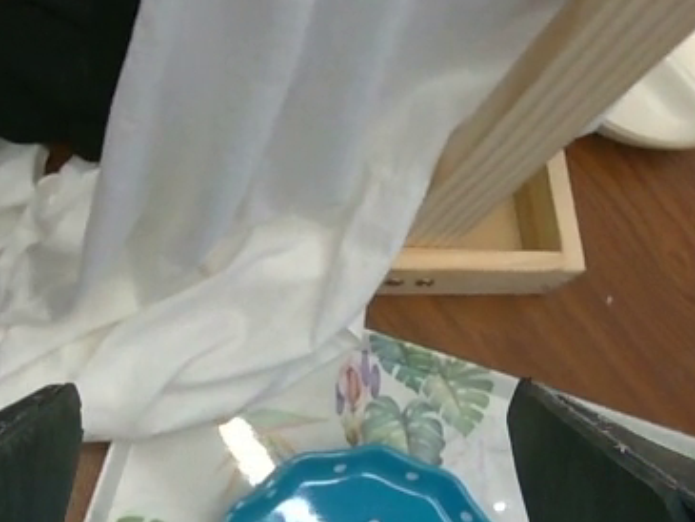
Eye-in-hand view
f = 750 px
What's the distance from my viewpoint to the spot at pixel <379, 206>? No need to be exact. Reply in plain English. About 406 millimeters.
What's the distance from my viewpoint to the spot at pixel <395, 88>? No need to be exact. Reply in plain English. About 396 millimeters.
What's the distance from my viewpoint to the spot at pixel <414, 220>? No need to be exact. Reply in plain English. About 433 millimeters.
What's the distance from my viewpoint to the spot at pixel <545, 406>? No need to be exact. Reply in plain English. About 130 millimeters.
What's the distance from my viewpoint to the spot at pixel <473, 48>? No need to be exact. Reply in plain English. About 360 millimeters.
What's the distance from my viewpoint to the spot at pixel <379, 507>? No need to be exact. Reply in plain English. About 449 millimeters.
Guess how far the spot at pixel <465, 494> is from the lens. No need to be exact. Reply in plain English. It's roughly 453 millimeters from the lens.
I'm wondering how far the spot at pixel <395, 88> is from the spot at pixel <414, 220>. No need to be exact. Reply in plain English. My estimate is 77 millimeters.
